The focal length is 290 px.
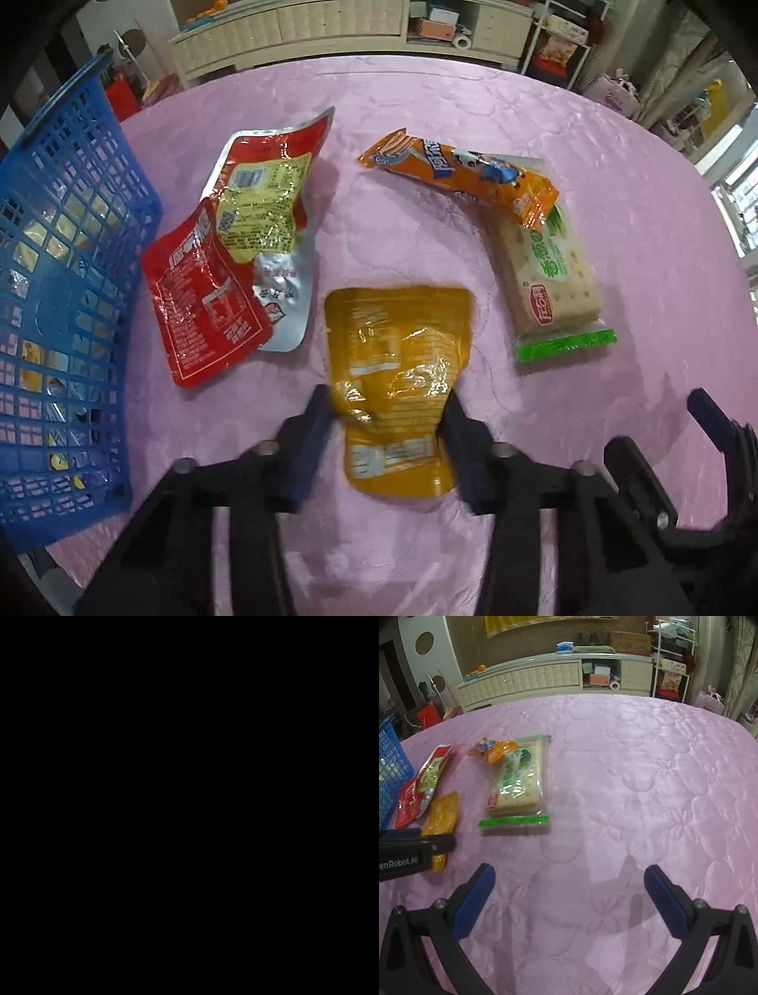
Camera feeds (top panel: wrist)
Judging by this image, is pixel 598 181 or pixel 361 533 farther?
pixel 598 181

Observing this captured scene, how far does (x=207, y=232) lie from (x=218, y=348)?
6.0 centimetres

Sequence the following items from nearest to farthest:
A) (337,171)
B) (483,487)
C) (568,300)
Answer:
(483,487)
(568,300)
(337,171)

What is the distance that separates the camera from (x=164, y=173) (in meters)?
0.156

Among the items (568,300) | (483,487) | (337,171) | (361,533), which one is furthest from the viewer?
(337,171)

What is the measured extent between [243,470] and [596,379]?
0.526 ft

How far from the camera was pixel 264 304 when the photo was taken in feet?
0.393

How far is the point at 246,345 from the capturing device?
0.115 m

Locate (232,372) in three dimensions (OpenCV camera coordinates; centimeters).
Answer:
(-6.9, 2.4, 11.7)

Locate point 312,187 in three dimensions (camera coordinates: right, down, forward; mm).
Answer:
(-40, -73, 147)

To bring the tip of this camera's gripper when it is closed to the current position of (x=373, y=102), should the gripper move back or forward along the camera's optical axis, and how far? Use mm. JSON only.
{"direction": "forward", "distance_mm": 45}

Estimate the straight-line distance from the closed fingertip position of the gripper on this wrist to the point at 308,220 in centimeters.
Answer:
9.1

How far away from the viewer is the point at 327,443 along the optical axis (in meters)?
0.110

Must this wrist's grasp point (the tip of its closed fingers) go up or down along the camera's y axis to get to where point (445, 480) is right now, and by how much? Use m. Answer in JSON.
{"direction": "down", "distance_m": 0.028}

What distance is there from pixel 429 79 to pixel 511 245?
0.193 meters

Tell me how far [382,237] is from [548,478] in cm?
12.4

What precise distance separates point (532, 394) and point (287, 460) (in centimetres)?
10.5

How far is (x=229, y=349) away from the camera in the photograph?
115 millimetres

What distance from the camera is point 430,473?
100mm

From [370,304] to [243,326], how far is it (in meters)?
0.057

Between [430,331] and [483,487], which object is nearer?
[483,487]

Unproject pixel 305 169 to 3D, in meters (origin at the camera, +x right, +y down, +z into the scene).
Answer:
(-0.040, -0.077, 0.131)

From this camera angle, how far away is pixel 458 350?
11.1 centimetres

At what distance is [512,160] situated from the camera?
14.5 centimetres

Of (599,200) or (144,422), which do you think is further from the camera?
(599,200)

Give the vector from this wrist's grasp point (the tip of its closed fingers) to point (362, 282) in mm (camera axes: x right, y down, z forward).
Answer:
(-10, -51, 1)

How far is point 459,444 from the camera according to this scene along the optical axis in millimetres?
86
